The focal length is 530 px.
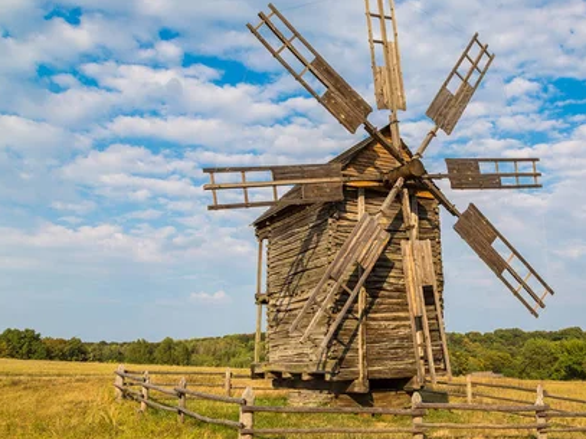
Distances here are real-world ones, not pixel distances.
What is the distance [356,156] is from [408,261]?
11.1ft

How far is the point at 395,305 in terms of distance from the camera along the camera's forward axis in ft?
48.5

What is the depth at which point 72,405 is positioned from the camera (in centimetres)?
1437

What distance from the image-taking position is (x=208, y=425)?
11.4 metres

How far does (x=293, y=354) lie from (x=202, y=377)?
69.2 feet

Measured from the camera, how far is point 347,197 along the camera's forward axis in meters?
14.9

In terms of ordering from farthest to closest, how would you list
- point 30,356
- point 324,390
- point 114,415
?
point 30,356, point 324,390, point 114,415

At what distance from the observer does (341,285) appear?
1317 cm

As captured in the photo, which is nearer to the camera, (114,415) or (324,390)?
(114,415)

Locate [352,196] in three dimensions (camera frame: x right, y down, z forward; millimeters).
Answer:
(1684, -653, 14957)

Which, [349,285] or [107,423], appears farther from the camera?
[349,285]

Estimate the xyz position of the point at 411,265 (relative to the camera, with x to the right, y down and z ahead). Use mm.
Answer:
(3142, 1216, 13954)

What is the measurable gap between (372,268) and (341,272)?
1293mm

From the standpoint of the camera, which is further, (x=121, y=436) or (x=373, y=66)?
(x=373, y=66)

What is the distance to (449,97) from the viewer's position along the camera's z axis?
1567 centimetres

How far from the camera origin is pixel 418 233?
15357 millimetres

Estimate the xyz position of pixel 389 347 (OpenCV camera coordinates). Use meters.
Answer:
(2.66, 3.50, 14.47)

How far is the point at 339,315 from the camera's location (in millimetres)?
13154

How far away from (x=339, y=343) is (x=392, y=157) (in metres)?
5.68

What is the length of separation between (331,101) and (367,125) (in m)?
1.18

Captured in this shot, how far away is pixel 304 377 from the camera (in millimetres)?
14118

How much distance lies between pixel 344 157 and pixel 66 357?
63.4m

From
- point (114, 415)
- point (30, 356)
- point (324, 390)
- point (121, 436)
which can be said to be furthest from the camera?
point (30, 356)
